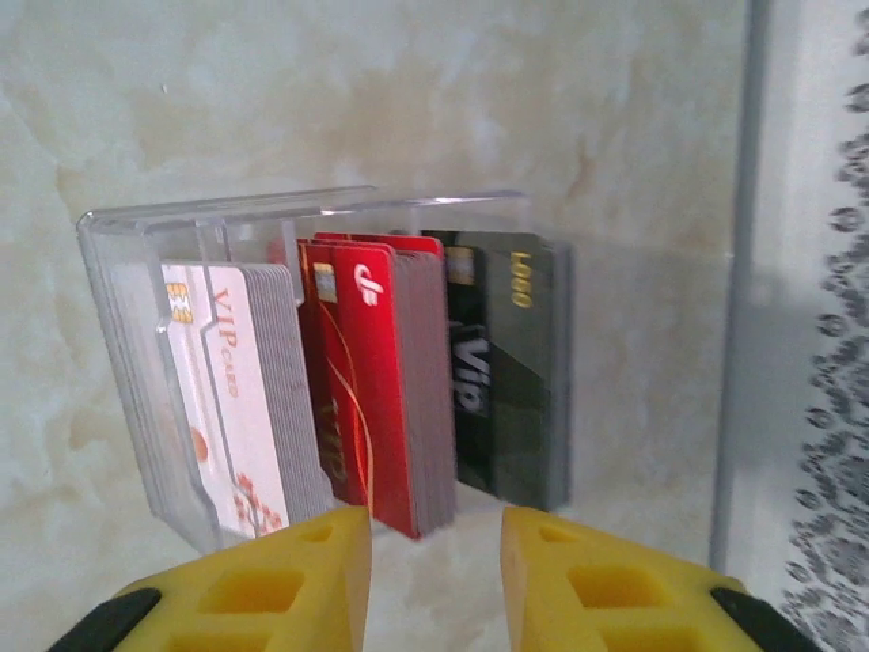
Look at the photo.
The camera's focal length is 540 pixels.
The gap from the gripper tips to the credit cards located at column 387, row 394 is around 0.058 meters.
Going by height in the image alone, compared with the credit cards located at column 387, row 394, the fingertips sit lower.
